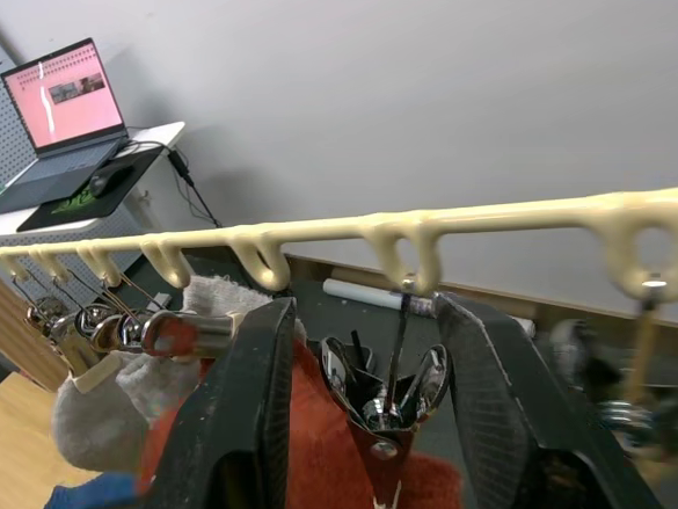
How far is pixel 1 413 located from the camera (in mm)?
476

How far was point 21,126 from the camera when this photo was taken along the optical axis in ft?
4.36

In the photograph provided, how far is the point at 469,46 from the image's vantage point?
0.76 metres

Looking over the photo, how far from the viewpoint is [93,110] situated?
1.11 m

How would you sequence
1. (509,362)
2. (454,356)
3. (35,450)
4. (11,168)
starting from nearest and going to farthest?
(509,362) → (454,356) → (35,450) → (11,168)

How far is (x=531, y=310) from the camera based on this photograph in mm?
1054

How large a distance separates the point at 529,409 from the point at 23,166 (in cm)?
164.5

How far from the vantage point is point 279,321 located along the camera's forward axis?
85mm

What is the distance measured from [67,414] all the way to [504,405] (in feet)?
0.61

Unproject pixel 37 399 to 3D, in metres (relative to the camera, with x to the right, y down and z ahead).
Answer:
(-0.328, 0.158, 0.476)

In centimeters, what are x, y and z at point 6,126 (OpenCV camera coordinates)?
(-98.6, -37.8, 130.1)

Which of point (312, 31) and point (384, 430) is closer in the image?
point (384, 430)

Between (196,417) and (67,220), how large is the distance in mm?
993

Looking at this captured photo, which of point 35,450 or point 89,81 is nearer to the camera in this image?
point 35,450

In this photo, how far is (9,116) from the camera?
130.5 cm

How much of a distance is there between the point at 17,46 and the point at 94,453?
5.260ft

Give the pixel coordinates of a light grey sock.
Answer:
(100, 408)

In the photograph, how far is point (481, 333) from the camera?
7.8 centimetres
